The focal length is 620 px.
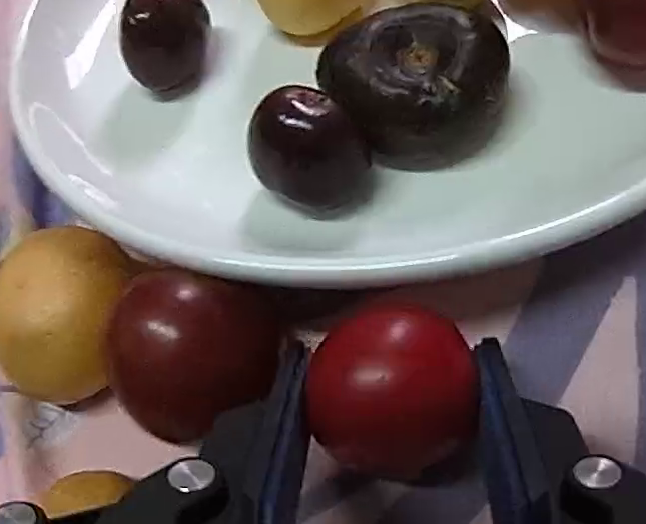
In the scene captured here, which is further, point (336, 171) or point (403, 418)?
point (336, 171)

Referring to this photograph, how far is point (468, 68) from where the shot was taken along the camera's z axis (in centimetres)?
14.1

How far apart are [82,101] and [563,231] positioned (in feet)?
0.503

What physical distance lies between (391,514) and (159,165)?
0.375 ft

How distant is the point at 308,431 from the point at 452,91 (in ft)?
0.276

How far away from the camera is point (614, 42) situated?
0.140m

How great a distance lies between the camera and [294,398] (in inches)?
4.13

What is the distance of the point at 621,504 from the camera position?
2.67 inches

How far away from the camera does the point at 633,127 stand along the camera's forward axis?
0.144 m

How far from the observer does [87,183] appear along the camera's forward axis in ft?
0.490

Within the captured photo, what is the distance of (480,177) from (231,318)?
73 mm

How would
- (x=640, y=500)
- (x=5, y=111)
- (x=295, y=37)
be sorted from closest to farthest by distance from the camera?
(x=640, y=500) < (x=295, y=37) < (x=5, y=111)

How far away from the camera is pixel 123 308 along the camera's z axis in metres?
0.125

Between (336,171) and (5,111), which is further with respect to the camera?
(5,111)

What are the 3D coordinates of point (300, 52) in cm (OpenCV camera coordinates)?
(-0.8, -6.6, 18.8)

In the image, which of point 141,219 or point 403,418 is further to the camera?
point 141,219

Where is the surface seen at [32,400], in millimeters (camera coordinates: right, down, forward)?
(-78, 38, 149)

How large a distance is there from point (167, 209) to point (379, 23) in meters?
0.074

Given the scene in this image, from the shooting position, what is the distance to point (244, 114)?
0.589ft

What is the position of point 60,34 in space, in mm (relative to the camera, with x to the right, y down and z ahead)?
(-96, -79, 196)

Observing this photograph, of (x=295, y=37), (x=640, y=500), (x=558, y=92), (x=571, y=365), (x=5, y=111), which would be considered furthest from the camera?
(x=5, y=111)

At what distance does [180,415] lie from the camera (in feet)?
0.385

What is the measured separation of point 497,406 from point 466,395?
0.011 metres
